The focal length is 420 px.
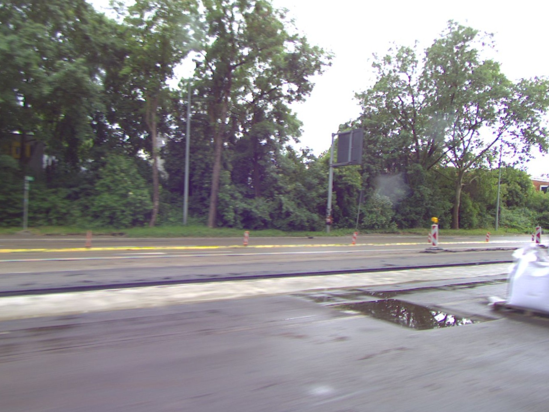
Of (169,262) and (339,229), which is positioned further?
(339,229)

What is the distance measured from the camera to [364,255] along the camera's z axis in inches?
617

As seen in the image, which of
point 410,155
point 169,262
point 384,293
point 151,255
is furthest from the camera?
point 410,155

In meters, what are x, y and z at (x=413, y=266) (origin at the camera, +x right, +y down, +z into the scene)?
(4.27, 1.83, 13.68)

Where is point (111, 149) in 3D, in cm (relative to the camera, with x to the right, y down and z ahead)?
(-1090, -367, 2722)

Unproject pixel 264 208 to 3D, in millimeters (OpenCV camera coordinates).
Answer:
(-728, 181, 29468)

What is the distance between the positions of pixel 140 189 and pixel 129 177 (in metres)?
1.11

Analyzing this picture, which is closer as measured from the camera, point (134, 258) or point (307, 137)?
point (134, 258)

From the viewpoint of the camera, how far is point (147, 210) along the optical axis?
2779 cm

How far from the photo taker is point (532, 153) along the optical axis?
4388cm

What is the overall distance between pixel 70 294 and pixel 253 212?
2107cm

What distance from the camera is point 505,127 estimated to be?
43411mm

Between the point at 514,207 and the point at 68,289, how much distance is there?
61.6 meters

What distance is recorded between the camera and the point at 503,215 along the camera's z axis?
54.7 meters

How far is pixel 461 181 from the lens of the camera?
48955mm

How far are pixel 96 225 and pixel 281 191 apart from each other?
45.5 ft

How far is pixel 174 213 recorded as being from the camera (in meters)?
26.6

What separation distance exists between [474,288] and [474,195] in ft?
144

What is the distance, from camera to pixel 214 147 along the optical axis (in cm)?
2714

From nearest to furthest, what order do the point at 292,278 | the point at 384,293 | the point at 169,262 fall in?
the point at 384,293, the point at 292,278, the point at 169,262

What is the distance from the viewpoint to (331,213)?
38.3 meters

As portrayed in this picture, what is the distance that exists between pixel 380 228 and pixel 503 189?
30.2 m
